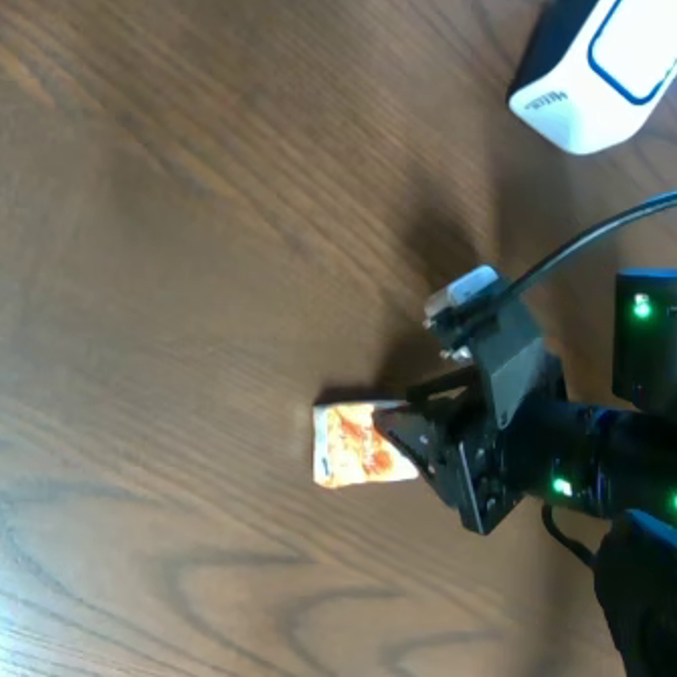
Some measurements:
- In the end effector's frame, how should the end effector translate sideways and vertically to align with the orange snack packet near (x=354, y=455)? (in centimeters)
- right 4.8 cm / down 20.7 cm
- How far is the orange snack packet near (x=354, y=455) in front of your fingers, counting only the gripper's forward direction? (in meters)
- 0.284 m
